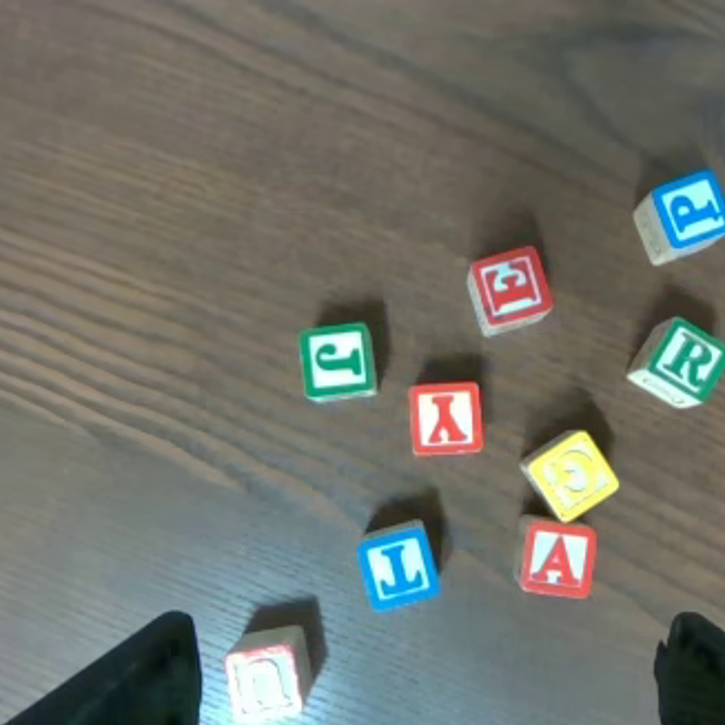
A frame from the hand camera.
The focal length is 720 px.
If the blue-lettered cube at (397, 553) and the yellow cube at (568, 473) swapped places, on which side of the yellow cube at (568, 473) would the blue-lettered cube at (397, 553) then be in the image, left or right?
Right
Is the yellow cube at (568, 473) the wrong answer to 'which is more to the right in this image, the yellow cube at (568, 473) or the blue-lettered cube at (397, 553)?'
No
